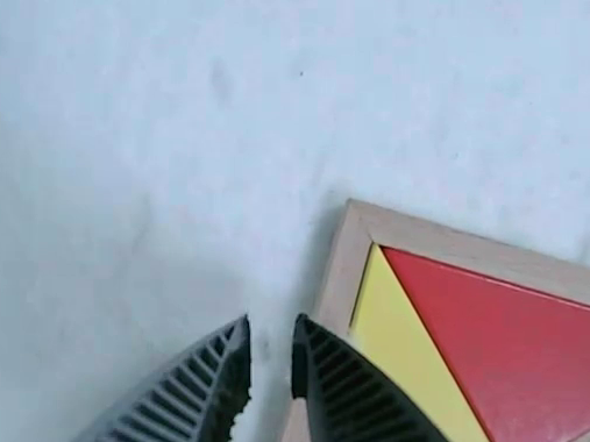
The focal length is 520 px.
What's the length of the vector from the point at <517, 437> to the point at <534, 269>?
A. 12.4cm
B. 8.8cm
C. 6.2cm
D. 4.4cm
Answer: D.
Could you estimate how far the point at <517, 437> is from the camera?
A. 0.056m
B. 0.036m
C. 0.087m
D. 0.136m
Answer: D.
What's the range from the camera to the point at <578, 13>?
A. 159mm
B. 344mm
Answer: A.
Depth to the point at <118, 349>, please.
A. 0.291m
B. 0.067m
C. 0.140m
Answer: C.
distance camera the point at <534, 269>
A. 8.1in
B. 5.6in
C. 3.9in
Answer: B.
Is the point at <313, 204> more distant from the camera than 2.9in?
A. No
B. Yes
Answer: B.
